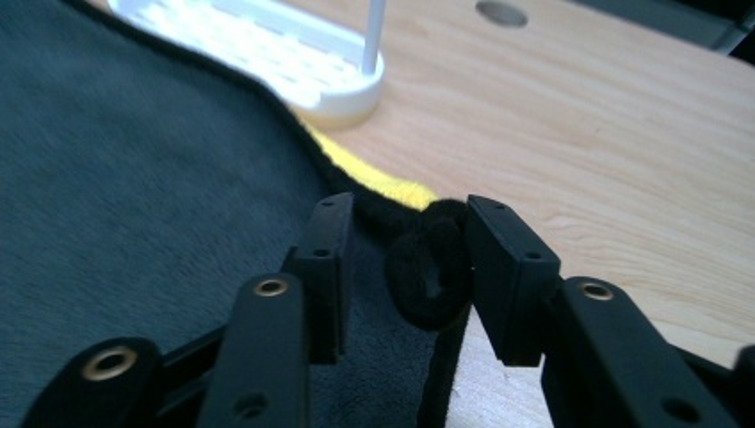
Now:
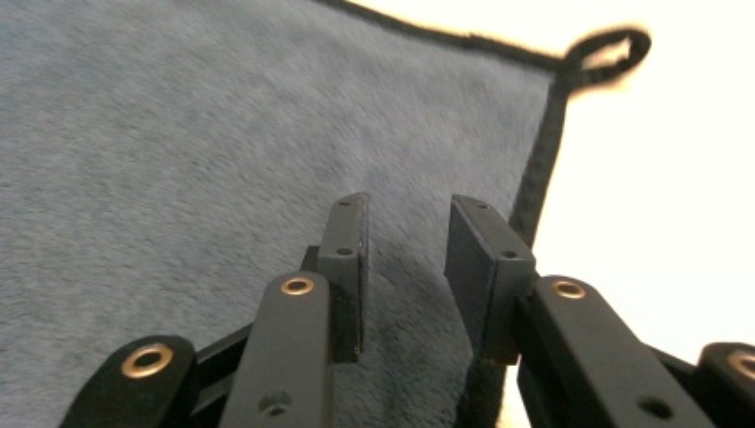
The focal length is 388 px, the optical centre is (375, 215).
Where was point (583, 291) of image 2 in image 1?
on the gripper
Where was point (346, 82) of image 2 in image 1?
hidden
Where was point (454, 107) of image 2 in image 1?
hidden
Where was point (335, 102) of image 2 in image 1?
hidden
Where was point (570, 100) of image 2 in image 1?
hidden
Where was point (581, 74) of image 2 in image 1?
hidden
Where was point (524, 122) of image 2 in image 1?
hidden
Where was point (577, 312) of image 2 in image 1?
on the gripper
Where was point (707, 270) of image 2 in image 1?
out of view
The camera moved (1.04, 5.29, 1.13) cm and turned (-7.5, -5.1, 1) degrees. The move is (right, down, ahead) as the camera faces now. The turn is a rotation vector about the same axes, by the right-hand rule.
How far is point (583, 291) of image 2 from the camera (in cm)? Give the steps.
Same point in image 1: it moves with the camera, so can't triangulate
Depth ≈ 6.9 cm
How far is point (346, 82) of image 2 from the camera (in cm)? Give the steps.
Same point in image 1: hidden, so can't triangulate
Depth ≈ 15.8 cm
